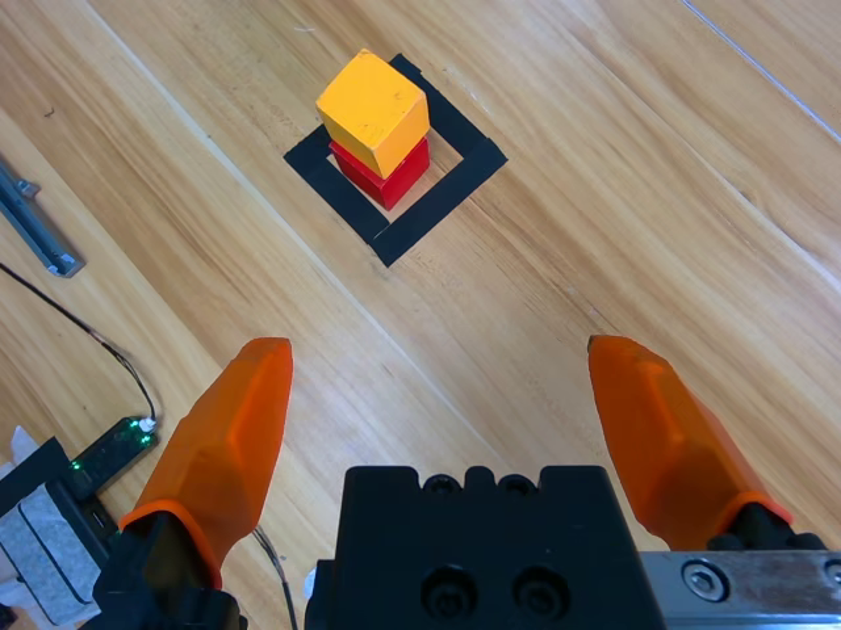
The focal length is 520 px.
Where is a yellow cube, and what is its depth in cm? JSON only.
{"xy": [375, 112], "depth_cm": 24.9}
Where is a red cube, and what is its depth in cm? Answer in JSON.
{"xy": [386, 190], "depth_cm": 30.1}
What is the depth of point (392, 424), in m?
0.311
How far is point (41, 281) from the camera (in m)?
0.334
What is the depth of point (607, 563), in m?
0.068
